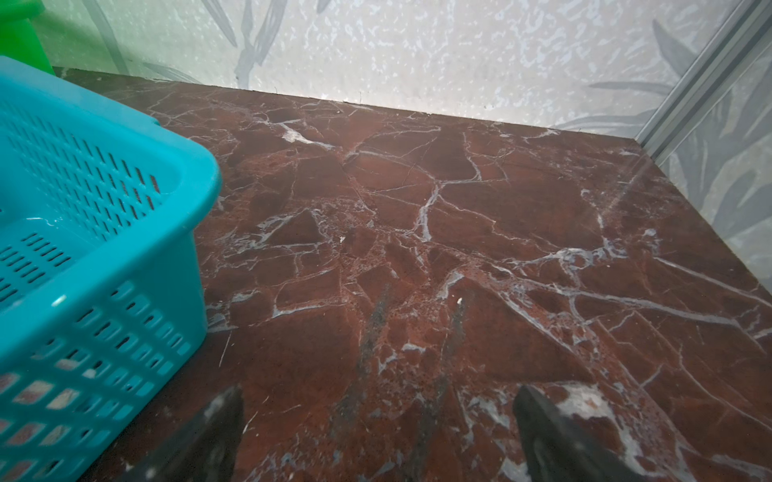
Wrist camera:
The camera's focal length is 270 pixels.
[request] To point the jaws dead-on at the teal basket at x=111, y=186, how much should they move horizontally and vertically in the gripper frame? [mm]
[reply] Left: 141 mm / up: 47 mm
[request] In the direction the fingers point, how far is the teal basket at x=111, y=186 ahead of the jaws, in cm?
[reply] Approximately 8.4 cm
